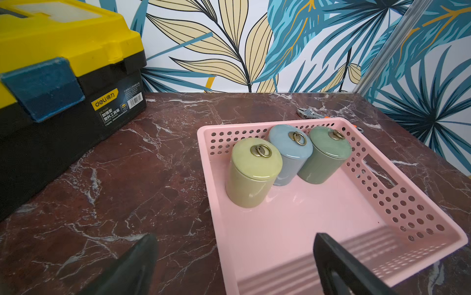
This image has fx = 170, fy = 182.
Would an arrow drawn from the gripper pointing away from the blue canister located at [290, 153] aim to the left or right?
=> left
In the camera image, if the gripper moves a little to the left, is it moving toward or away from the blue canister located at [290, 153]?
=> away from
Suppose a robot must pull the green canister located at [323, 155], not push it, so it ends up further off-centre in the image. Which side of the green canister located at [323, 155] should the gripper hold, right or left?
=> right
